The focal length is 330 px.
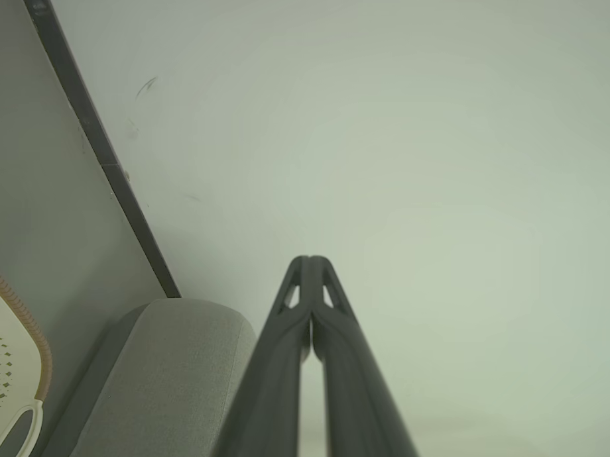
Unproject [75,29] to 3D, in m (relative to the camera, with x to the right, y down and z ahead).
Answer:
(-0.451, -0.394, 0.643)

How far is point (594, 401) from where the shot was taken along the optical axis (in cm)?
120.8

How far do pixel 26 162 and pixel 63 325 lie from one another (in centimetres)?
35.0

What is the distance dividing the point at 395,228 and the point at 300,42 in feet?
1.645

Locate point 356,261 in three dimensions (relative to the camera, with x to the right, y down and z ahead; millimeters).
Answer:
(150, 96, 930)

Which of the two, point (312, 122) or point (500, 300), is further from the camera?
point (500, 300)

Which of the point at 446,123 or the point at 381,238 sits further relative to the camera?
the point at 381,238

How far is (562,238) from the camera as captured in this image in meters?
0.869

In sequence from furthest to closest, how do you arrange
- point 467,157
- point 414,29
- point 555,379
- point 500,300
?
point 555,379 > point 500,300 > point 467,157 > point 414,29

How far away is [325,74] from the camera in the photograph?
691 mm

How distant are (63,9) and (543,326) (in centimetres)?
154.3

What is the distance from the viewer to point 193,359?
69.0 cm

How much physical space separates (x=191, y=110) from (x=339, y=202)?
1.337 ft

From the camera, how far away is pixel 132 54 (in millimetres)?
669

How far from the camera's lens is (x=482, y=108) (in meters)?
0.711

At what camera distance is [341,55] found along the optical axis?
2.208ft

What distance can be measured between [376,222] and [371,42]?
0.423 meters

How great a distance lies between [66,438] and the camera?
1.823ft

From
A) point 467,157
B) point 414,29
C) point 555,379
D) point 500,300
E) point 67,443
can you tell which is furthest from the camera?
point 555,379

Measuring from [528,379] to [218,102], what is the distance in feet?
4.773

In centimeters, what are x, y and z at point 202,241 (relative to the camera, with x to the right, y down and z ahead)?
(-28.2, 3.6, 90.3)

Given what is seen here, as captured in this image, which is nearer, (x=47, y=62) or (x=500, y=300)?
(x=47, y=62)

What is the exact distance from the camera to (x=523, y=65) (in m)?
0.663
